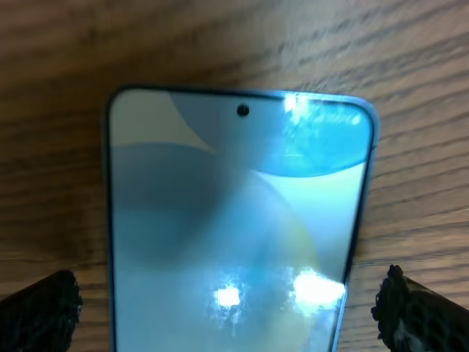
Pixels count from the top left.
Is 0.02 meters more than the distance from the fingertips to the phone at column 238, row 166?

no

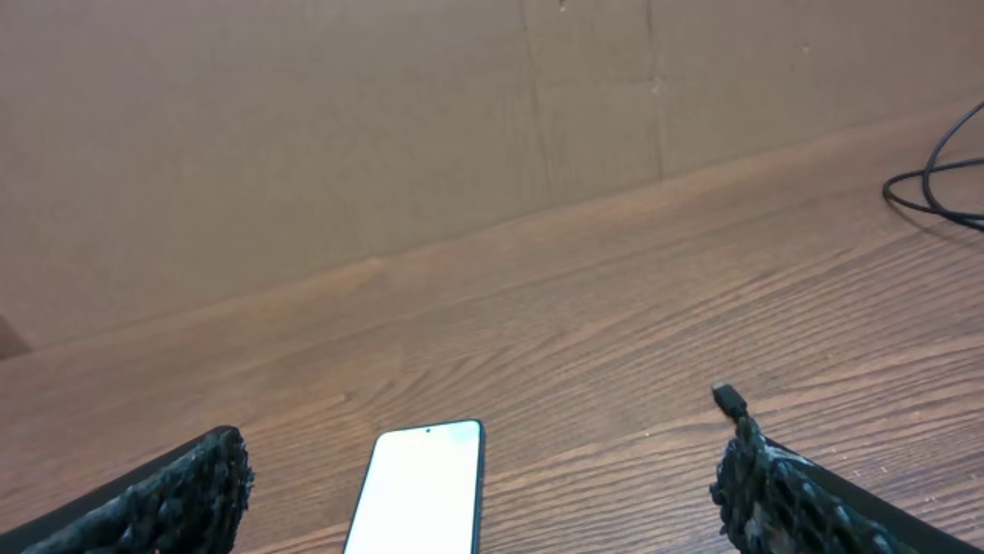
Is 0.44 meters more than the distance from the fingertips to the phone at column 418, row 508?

yes

